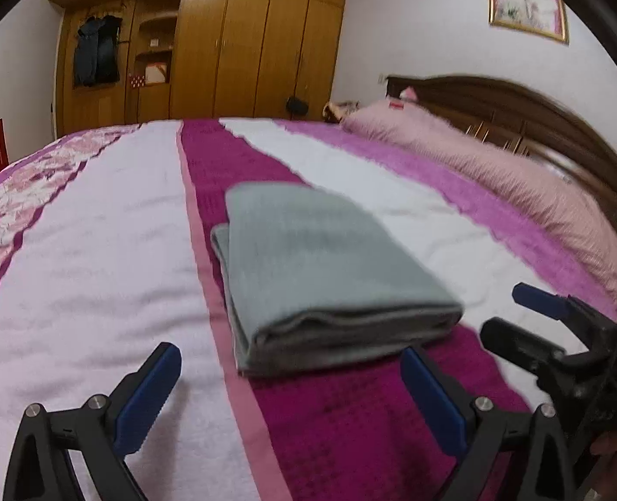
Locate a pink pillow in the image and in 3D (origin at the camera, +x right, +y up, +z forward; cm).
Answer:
(473,163), at (60.5, 32.3, 80.0)

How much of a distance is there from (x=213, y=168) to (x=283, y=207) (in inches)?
9.75

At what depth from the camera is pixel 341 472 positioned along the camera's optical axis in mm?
87

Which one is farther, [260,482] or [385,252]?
[385,252]

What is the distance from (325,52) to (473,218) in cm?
274.2

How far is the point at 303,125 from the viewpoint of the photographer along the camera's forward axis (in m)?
1.257

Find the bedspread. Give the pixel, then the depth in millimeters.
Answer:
(83, 251), 174 millimeters

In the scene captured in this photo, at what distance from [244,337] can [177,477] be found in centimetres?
7.9

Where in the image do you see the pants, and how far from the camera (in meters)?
[318,268], 0.165 meters

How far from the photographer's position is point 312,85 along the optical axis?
8.003 feet

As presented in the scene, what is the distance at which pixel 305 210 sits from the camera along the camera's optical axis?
0.228 m

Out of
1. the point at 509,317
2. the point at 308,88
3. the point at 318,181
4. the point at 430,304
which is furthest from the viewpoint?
the point at 308,88

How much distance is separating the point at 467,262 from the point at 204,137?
27.90 inches

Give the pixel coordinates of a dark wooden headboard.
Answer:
(529, 117)

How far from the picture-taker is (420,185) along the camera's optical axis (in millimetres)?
543

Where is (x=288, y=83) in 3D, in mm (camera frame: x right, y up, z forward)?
(-168, 1711, 2326)

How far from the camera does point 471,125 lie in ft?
3.967

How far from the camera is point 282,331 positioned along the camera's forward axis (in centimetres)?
11.8

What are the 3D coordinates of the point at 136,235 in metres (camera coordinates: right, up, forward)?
(-0.159, 0.017, 0.211)

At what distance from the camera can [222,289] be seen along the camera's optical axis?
0.176 meters

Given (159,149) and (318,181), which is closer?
(318,181)

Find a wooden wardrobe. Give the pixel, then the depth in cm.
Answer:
(231,47), 187.9 cm
